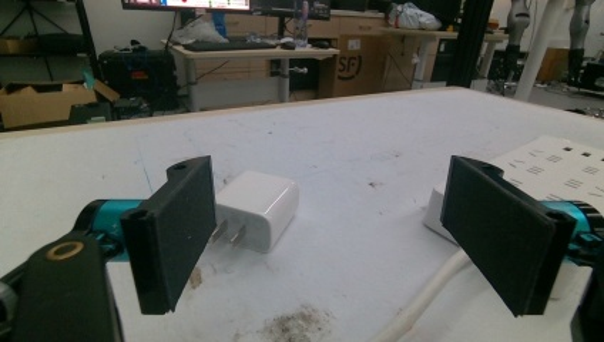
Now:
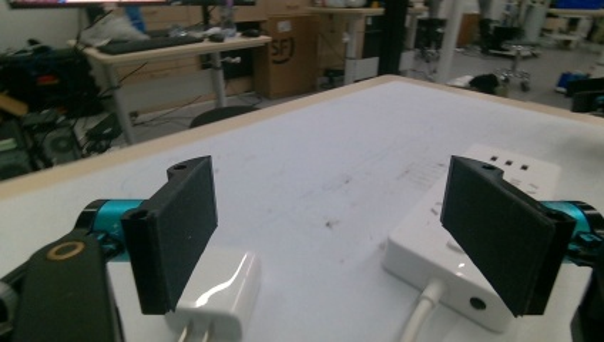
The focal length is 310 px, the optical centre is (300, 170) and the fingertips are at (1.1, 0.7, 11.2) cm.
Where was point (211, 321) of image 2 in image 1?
[244, 224]
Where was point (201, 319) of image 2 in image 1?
[235, 222]
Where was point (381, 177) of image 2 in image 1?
[433, 157]
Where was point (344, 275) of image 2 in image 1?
[381, 224]
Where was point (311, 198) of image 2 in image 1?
[357, 163]
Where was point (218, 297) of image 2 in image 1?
[255, 201]
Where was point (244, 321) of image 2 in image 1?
[275, 231]
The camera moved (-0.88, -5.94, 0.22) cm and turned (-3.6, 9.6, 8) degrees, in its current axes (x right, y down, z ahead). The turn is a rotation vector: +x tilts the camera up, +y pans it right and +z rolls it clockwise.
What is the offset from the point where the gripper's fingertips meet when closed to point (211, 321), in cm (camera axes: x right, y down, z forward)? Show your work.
In image 1: (244, 224)
Lens distortion: small
With the camera's turn undone = (244, 224) rotated by (3.6, -9.6, -8) degrees = (196, 217)
Disparity in y = 217 − 321 = -104 px
Pixels from centre = 217 − 170 = 47 px
Depth = (focal length × move down − pixels from centre × move ahead) / disparity = (310 × (-5.94) − 47 × 0.22) / (-104) = (-1841.4 − 10.34) / (-104) = -1851.74 / (-104) = 17.8 cm
Right of the camera ≈ -5.2 cm
Down from the camera ≈ 8.8 cm
From the fingertips = (right, down, depth) − fingertips = (-5.2, 8.8, 17.8) − (1.1, 0.7, 11.2) = (-6.3, 8.1, 6.6) cm
Between the fingers? no
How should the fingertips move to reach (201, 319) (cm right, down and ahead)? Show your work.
In image 1: (235, 222)
Lens distortion: small
With the camera's turn undone = (235, 222) rotated by (3.6, -9.6, -8) degrees = (186, 217)
Disparity in y = 217 − 319 = -102 px
Pixels from centre = 217 − 170 = 47 px
Depth = (focal length × move down − pixels from centre × move ahead) / disparity = (310 × (-5.94) − 47 × 0.22) / (-102) = (-1841.4 − 10.34) / (-102) = -1851.74 / (-102) = 18.2 cm
Right of the camera ≈ -5.9 cm
Down from the camera ≈ 8.9 cm
From the fingertips = (right, down, depth) − fingertips = (-5.9, 8.9, 18.2) − (1.1, 0.7, 11.2) = (-7.0, 8.2, 7.0) cm
Between the fingers? no
